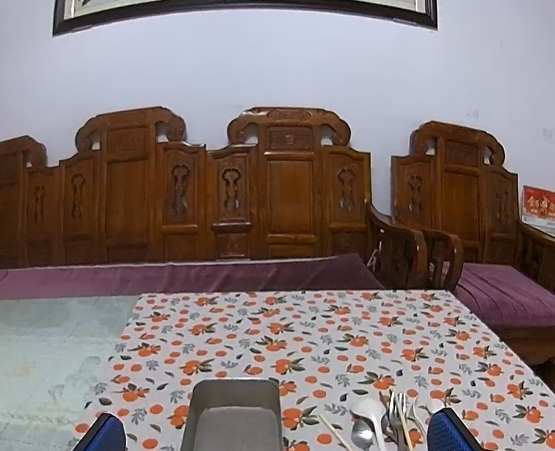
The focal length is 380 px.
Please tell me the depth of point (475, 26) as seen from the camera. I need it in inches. 60.9
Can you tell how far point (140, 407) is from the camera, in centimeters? 50.0
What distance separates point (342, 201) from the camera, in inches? 63.2
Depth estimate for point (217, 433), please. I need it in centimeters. 45.3
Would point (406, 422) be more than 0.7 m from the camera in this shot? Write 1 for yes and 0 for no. 0
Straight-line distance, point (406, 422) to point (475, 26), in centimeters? 191.4
